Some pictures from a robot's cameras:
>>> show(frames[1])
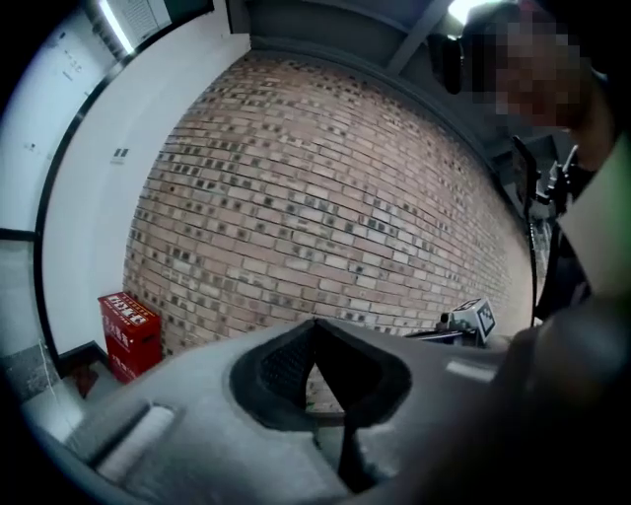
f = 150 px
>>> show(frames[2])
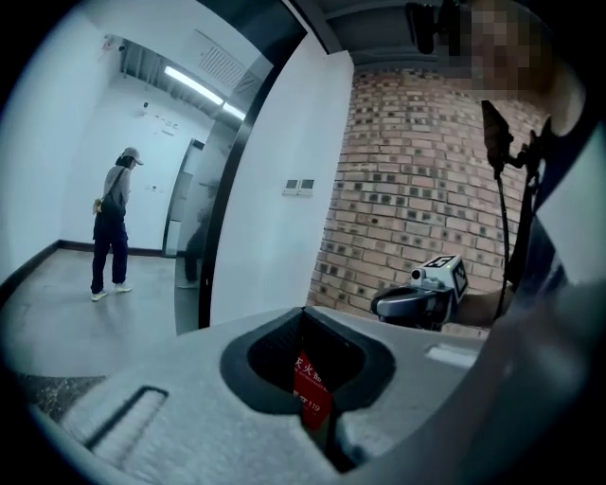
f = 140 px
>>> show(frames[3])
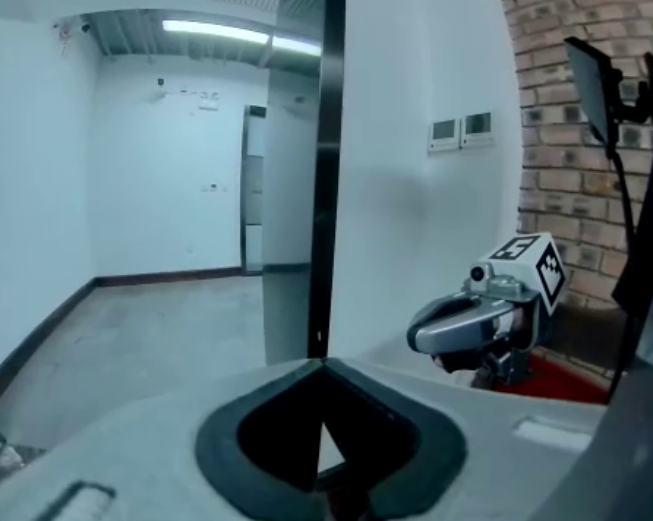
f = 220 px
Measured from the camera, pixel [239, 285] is 2.981 m away.
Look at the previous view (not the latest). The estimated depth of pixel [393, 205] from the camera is 0.638 m.
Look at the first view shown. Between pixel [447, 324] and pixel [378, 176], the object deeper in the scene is pixel [378, 176].
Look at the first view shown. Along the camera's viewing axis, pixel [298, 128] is 0.706 m out.
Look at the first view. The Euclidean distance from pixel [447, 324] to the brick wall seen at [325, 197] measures 0.673 m.
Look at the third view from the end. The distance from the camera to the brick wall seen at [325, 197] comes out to 0.715 m.
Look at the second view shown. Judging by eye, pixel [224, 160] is 0.446 m from the camera.
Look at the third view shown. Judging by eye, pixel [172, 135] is 2.441 m from the camera.
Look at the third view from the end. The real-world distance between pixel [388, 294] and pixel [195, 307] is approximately 1.013 m.
